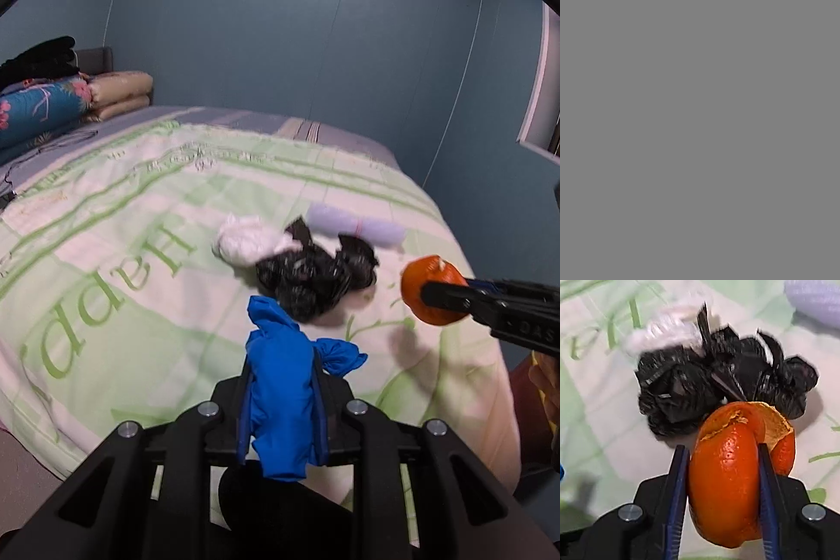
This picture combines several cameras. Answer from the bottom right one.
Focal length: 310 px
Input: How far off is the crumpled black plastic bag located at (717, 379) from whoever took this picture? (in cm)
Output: 19.2 cm
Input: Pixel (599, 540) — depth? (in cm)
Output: 7.4 cm
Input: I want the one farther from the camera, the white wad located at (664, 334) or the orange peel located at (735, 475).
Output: the white wad
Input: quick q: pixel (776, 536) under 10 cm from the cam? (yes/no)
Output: yes
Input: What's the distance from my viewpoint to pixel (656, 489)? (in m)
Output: 0.099 m
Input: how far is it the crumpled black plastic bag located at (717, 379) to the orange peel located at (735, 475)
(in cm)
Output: 9.9 cm
